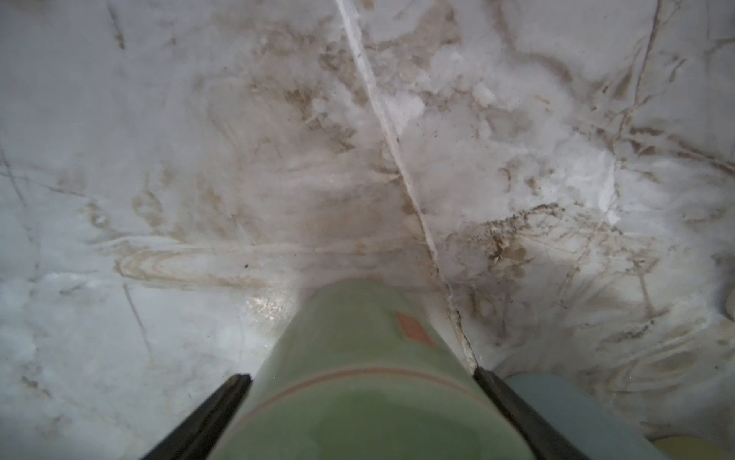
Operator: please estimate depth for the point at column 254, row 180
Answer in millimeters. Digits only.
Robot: 123
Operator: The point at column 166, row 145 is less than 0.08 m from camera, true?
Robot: no
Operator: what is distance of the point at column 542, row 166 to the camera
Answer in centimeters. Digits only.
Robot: 12.5
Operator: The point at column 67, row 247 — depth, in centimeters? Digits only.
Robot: 12.4
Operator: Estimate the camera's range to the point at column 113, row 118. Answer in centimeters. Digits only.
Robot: 11.7
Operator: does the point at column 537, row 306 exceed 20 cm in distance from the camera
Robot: no
